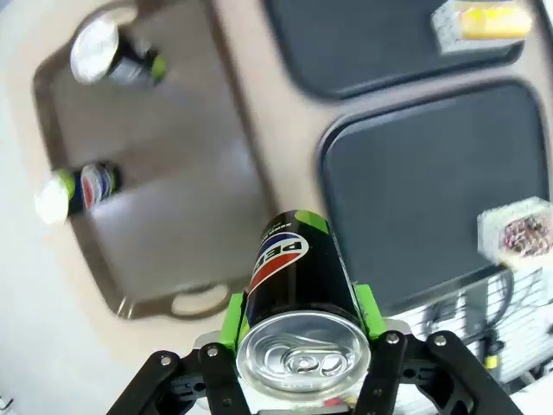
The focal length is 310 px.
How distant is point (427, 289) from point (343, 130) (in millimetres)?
251

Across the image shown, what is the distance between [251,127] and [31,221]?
39.2 centimetres

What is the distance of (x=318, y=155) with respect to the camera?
355 mm

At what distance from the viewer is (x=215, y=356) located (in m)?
0.10

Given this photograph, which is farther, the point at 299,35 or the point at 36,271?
the point at 36,271

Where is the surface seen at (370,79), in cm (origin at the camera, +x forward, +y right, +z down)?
(32.3, 10.0, -16.5)

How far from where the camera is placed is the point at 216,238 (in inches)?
15.23

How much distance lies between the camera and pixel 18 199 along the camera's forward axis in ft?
1.25

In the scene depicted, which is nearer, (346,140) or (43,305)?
(346,140)

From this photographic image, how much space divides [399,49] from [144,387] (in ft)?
1.26

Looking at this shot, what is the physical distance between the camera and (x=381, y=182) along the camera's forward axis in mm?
361

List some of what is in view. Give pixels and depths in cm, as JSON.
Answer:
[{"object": "held Pepsi can", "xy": [294, 272], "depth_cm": 12.6}]

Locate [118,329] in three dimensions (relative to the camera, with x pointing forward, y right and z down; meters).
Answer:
(0.446, -0.270, 0.175)

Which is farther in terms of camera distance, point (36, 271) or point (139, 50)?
point (36, 271)

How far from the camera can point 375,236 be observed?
0.38 meters

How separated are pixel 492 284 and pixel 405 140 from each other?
0.43 meters

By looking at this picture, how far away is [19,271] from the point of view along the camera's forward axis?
42.6 cm

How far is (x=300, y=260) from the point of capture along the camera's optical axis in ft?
0.44
